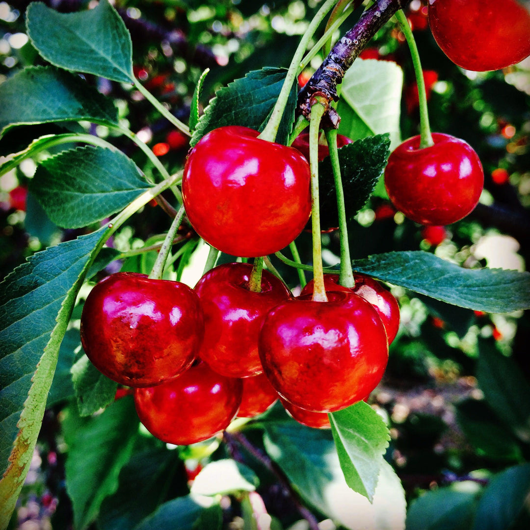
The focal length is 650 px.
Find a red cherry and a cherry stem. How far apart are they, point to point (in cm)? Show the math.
Red cherry: pixel (246, 192), depth ≈ 9.9 cm
Cherry stem: pixel (315, 198), depth ≈ 10.4 cm
Gap in the image plane ≈ 1.1 cm
Depth gap = 10.4 − 9.9 = 0.5 cm
Distance = √(gap in the image plane² + depth gap²) = √(1.1² + 0.5²) = 1.2 cm
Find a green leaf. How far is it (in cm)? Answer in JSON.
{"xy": [86, 185], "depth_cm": 15.1}
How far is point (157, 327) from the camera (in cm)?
10.9
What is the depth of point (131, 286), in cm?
11.0
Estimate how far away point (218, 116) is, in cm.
11.5
